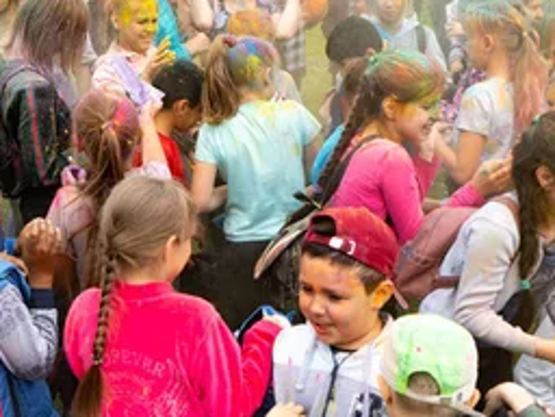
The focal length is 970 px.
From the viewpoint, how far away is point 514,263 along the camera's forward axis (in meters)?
2.89

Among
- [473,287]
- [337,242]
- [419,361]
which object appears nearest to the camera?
[419,361]

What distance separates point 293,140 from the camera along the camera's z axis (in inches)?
148

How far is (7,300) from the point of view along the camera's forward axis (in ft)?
8.07

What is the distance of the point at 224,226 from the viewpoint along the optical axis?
379cm

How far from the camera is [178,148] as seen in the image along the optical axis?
151 inches

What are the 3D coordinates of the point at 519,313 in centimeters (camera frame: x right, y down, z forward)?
(75, 32, 308)

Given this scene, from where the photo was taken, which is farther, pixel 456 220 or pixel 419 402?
pixel 456 220

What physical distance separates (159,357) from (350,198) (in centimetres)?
103

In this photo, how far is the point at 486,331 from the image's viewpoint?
284cm

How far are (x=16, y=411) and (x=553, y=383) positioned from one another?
193cm

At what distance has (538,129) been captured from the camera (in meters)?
2.83

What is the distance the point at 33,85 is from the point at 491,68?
1.89 metres

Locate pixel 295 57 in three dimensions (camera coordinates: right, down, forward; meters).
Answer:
(0.11, -0.91, 5.79)

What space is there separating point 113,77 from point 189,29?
181cm

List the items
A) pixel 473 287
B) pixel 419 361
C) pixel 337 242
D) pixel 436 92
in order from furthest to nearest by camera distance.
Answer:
pixel 436 92, pixel 473 287, pixel 337 242, pixel 419 361

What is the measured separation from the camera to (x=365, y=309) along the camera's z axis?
7.91ft

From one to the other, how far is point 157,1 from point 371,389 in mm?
2595

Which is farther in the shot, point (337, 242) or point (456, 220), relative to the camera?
point (456, 220)

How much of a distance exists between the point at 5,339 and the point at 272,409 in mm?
696

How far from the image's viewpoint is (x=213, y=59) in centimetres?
365

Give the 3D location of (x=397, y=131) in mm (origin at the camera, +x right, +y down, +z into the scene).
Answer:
(420, -271, 3401)

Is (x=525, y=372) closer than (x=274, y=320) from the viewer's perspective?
No
